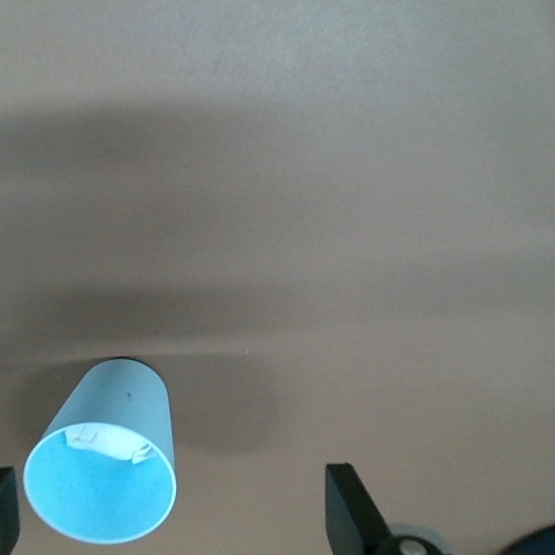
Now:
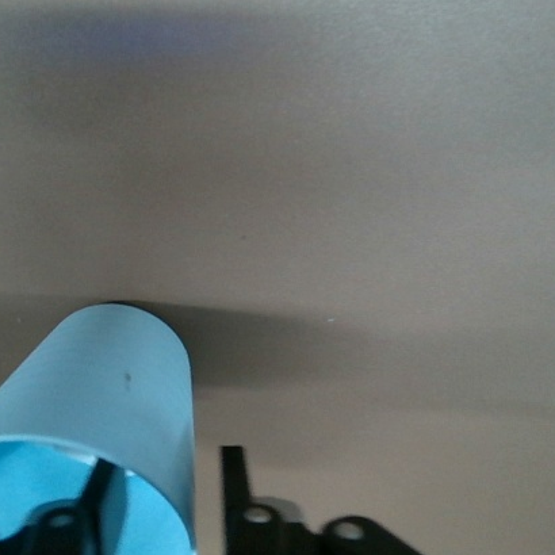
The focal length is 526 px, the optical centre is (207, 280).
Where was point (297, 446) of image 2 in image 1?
[246, 440]
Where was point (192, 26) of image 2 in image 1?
[147, 201]
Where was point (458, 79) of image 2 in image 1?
[293, 212]
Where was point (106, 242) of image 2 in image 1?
[110, 322]
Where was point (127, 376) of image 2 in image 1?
[131, 396]
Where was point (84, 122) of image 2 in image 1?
[92, 256]
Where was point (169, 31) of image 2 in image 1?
[134, 205]
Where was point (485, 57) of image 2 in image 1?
[305, 200]
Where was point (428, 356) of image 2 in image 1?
[315, 369]
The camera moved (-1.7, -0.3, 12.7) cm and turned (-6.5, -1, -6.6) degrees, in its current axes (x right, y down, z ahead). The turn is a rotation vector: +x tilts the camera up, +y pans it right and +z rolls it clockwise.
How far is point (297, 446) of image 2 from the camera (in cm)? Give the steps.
Same point in image 1: (246, 440)
Lens distortion: small
With the camera's turn undone = (246, 440) rotated by (6.5, 1, 6.6) degrees = (239, 381)
Parallax in y = 381 - 446 = -65 px
Pixels from centre = 381 - 280 = 101 px
Depth = (focal length * move down - pixels from centre * move ahead) / parallax = (526 * (-0.3) - 101 * 12.7) / (-65) = (-157.8 - 1282.7) / (-65) = -1440.5 / (-65) = 22.2 cm
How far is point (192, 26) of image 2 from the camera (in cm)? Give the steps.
Same point in image 1: (147, 201)
Lens distortion: small
With the camera's turn undone = (147, 201) rotated by (6.5, 1, 6.6) degrees = (168, 133)
Parallax in y = 133 - 26 = 107 px
Pixels from centre = 133 - 280 = -147 px
Depth = (focal length * move down - pixels from centre * move ahead) / parallax = (526 * (-0.3) - (-147) * 12.7) / 107 = (-157.8 - (-1866.9)) / 107 = 1709.1 / 107 = 16.0 cm
